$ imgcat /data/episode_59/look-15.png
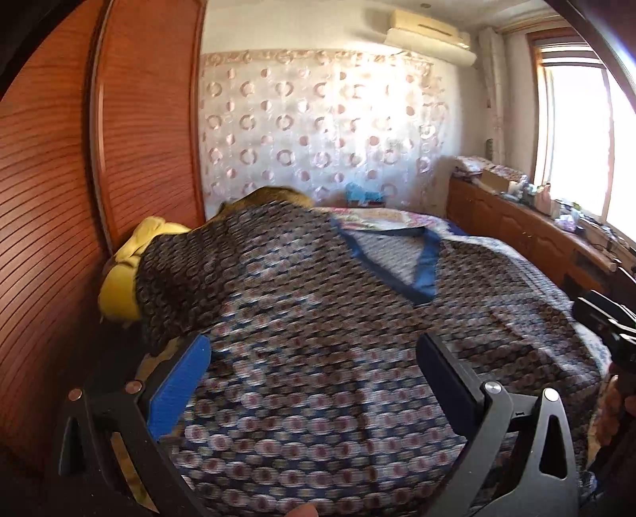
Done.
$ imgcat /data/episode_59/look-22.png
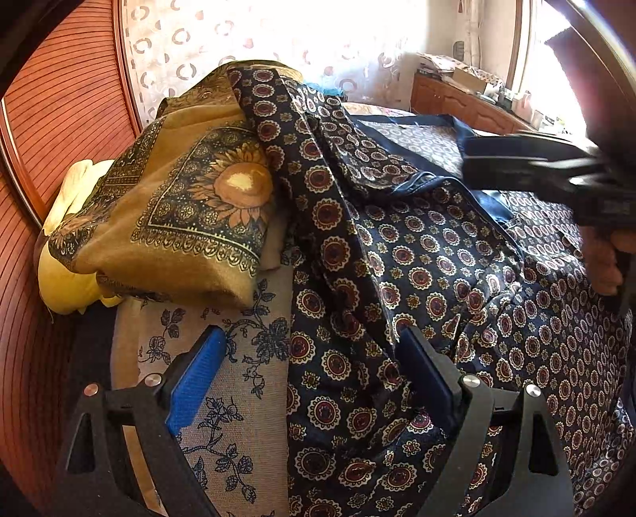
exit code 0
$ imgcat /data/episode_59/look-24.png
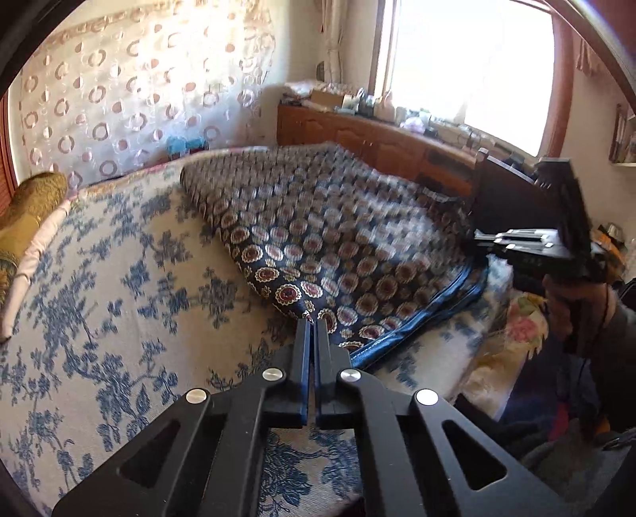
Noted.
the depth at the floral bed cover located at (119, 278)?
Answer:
around 0.171 meters
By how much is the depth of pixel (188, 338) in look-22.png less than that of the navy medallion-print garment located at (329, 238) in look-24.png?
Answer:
0.106 meters
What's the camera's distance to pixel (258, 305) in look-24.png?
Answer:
around 0.172 meters
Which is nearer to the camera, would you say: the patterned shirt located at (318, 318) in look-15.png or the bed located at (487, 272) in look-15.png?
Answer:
the patterned shirt
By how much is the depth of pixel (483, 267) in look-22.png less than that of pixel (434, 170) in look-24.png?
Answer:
1.014 meters
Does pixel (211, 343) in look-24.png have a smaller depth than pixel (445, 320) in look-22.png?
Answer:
no
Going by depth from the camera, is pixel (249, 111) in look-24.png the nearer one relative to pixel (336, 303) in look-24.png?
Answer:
no
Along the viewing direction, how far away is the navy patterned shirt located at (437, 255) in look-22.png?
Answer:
around 0.144 meters
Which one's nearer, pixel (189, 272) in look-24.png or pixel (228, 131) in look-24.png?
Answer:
pixel (189, 272) in look-24.png
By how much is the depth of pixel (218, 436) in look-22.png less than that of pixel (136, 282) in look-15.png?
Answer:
0.190 meters
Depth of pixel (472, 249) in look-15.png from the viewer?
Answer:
around 0.444 meters
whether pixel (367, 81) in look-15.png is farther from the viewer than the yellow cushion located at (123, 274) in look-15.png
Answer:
yes
